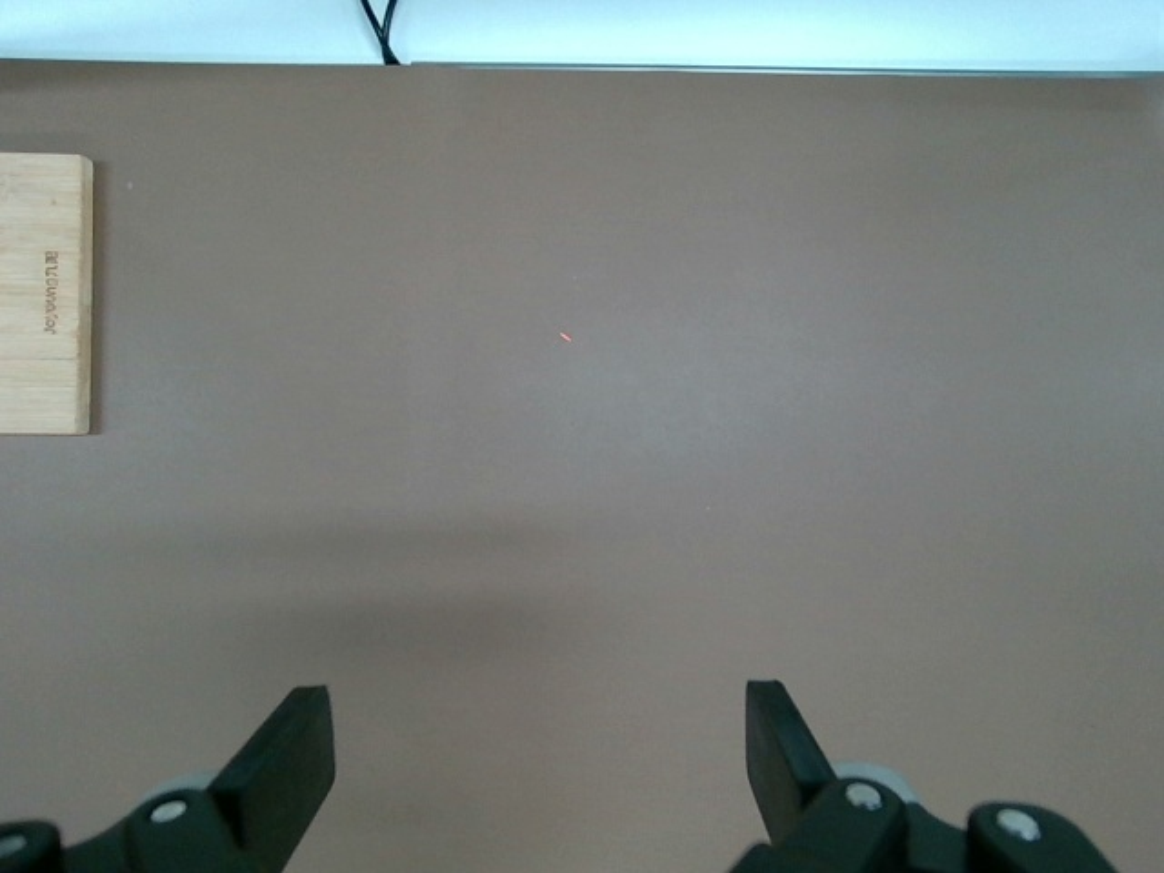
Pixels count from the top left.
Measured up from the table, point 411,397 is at 0.0 cm.
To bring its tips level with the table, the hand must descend 45.2 cm.
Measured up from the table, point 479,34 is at 2.6 cm.
